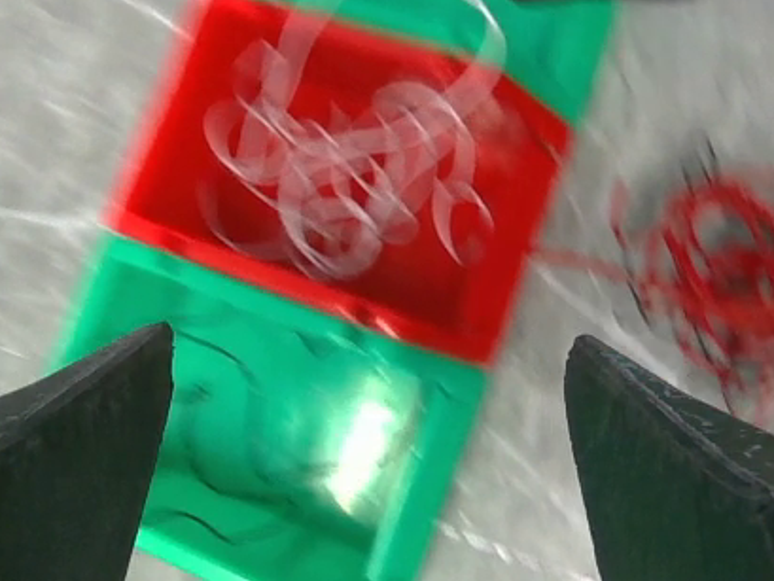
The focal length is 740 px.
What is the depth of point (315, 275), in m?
0.38
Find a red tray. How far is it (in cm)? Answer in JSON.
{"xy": [439, 303], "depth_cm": 37.3}
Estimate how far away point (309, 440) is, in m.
0.38
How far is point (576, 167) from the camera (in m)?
0.38
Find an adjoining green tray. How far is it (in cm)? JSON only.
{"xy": [316, 434], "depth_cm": 37.8}
